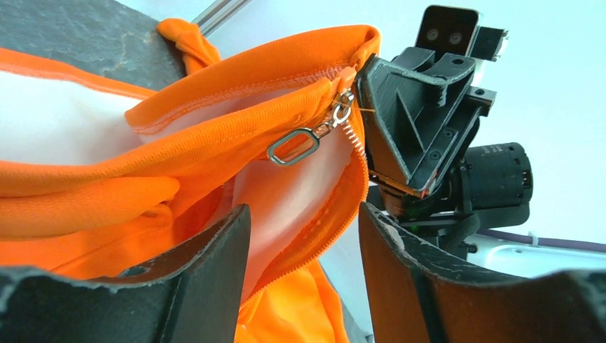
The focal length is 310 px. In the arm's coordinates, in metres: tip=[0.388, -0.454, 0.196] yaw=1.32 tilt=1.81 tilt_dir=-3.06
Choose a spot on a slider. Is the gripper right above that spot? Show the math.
Slider: at (342, 110)
Where the gripper would land: (87, 342)
Error right in the image ≈ -0.028 m (as if seen from straight overhead; perspective puts the point's pixel right of the landing spot)
Error up in the image ≈ 0.006 m
Image right, in the arm's axes = (cos(yaw), sin(yaw)) = (cos(1.32), sin(1.32)) = (0.248, 0.969)
Image up, in the arm's axes = (-sin(yaw), cos(yaw)) = (-0.969, 0.248)
Move = error right · image right + error up · image up = -0.028 · (0.248, 0.969) + 0.006 · (-0.969, 0.248) = (-0.013, -0.026) m
Goal = tip + move = (0.388, -0.454) + (-0.013, -0.026) = (0.375, -0.480) m
Length of the move = √((-0.013)² + (-0.026)²) = 0.029 m
Lined up (within 0.02 m)? 0.029 ≥ 0.02, so no
